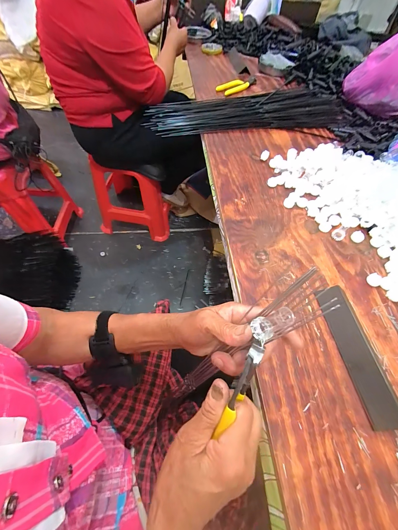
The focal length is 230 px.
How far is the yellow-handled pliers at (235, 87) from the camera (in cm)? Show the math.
Edge pixels: (216, 92), (256, 79)
Real size across the view ≈ 14.4 cm
Apparent size = √((256 − 216)² + (92 − 79)²) = 42 px
Distance = focal length × real size / apparent size = 230 × 14.4 / 42 = 78.9 cm
